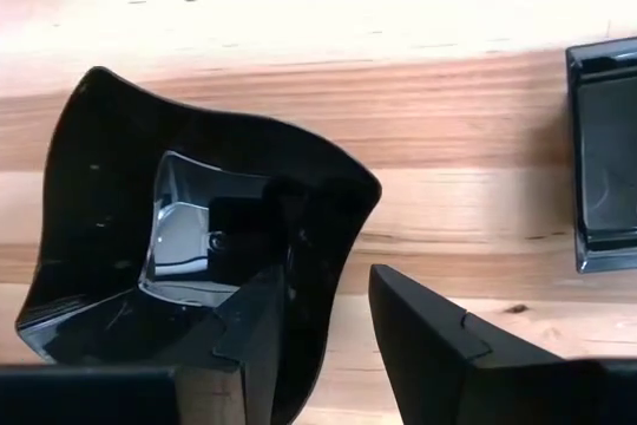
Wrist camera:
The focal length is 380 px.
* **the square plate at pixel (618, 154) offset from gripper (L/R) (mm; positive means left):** -85
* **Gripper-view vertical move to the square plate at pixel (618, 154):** up
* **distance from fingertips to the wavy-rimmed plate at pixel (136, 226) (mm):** 72
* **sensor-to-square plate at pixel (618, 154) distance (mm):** 109
